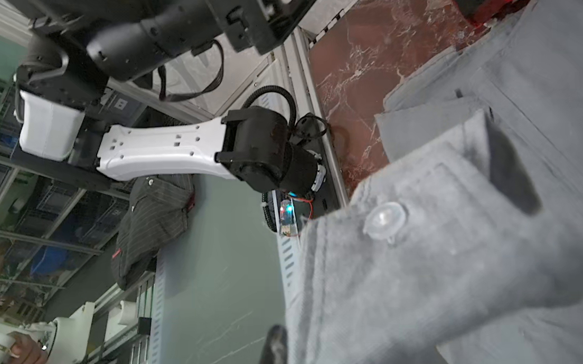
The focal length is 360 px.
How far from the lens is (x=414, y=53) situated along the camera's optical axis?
45.1 cm

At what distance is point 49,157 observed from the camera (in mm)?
401

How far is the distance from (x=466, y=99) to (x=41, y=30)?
379 mm

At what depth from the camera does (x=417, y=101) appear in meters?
0.422

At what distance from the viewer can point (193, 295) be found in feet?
2.164

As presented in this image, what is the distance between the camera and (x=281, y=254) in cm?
52.1

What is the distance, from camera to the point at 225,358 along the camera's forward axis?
546 millimetres

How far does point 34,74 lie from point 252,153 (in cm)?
21.1

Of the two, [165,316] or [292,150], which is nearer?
[292,150]

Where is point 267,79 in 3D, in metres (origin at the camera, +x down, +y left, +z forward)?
(-0.194, 0.050, 0.697)

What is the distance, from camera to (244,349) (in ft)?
1.710

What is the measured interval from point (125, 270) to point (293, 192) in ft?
1.436

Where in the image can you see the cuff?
(423,257)

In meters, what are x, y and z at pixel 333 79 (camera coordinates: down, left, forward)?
(-0.153, -0.065, 0.554)

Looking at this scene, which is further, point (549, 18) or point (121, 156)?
point (121, 156)

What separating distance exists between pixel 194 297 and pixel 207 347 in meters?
0.094

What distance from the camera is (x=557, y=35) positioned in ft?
1.025

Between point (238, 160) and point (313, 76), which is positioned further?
point (313, 76)
